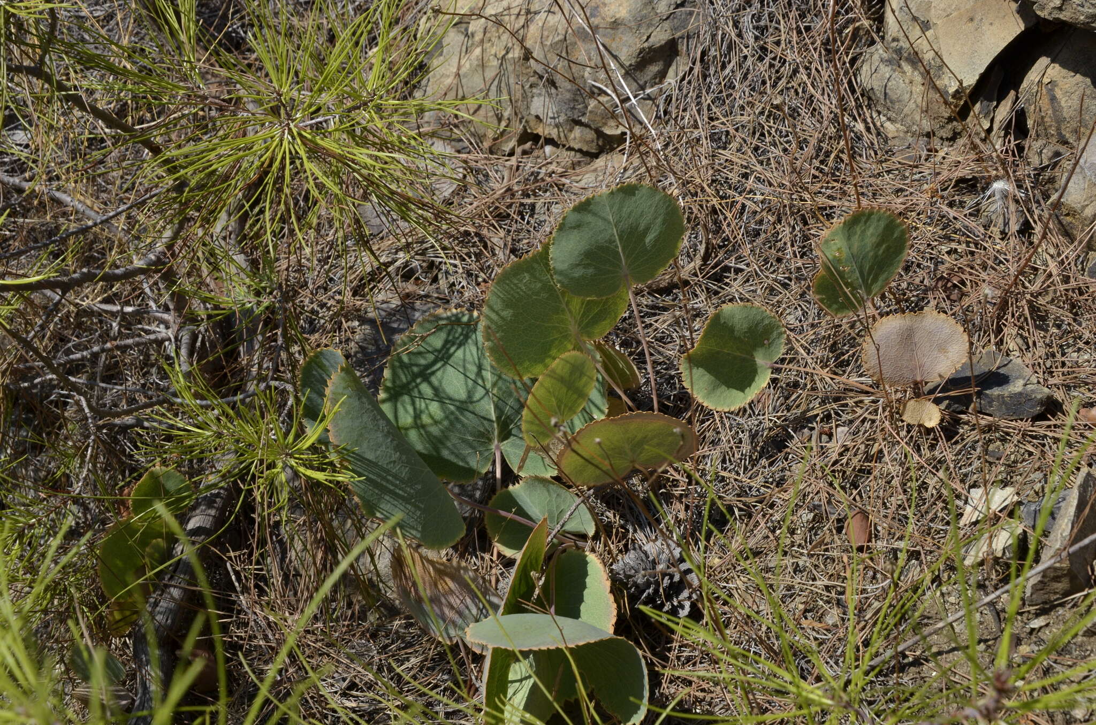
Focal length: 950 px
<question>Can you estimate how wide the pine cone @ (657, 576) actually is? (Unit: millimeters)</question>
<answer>59</answer>
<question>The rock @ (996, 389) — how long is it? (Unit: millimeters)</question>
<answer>87</answer>
